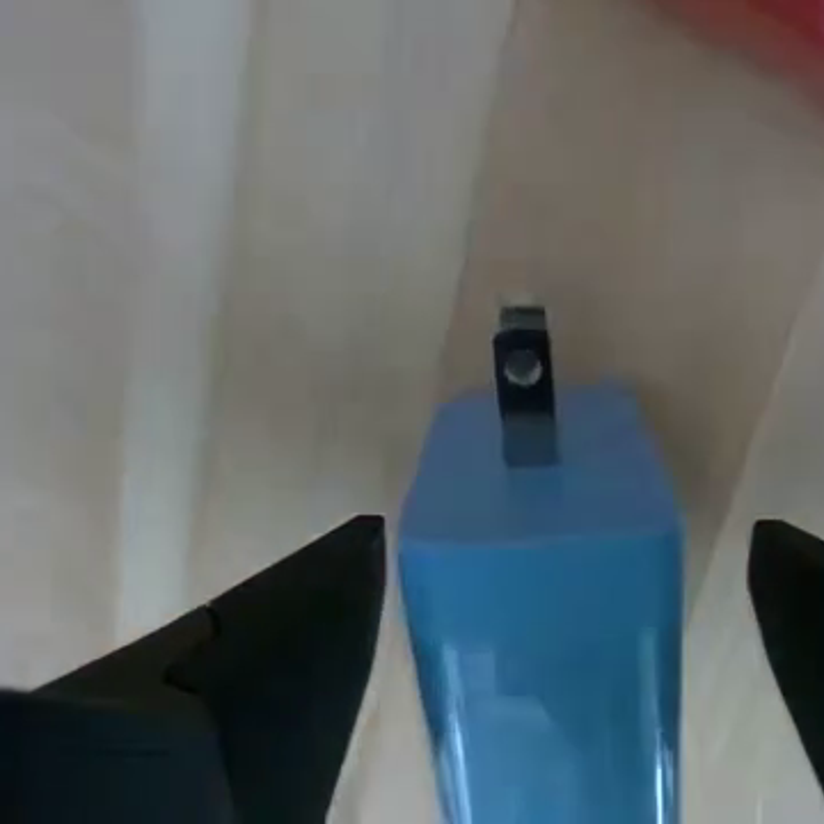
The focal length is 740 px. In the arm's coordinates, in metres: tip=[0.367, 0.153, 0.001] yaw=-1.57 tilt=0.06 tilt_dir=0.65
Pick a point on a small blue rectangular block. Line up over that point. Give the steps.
Small blue rectangular block: at (539, 571)
Spot straight below the gripper: (564, 548)
Offset right in the image ≈ -0.004 m
Offset up in the image ≈ 0.015 m, after correcting for the viewing angle (in raw pixels, the point is below the landing spot)
Image right, in the arm's axes = (cos(yaw), sin(yaw)) = (cos(-1.57), sin(-1.57)) = (0.001, -1.000)
Image up, in the arm's axes = (-sin(yaw), cos(yaw)) = (1.000, 0.001)
Move = offset right · image right + offset up · image up = -0.004 · (0.001, -1.000) + 0.015 · (1.000, 0.001) = (0.015, 0.004) m
New position = tip + move = (0.367, 0.153) + (0.015, 0.004) = (0.382, 0.157) m
Length of the move = √(0.015² + 0.004²) = 0.016 m
Lined up before the move (within 0.02 m)? 0.016 < 0.02, so yes
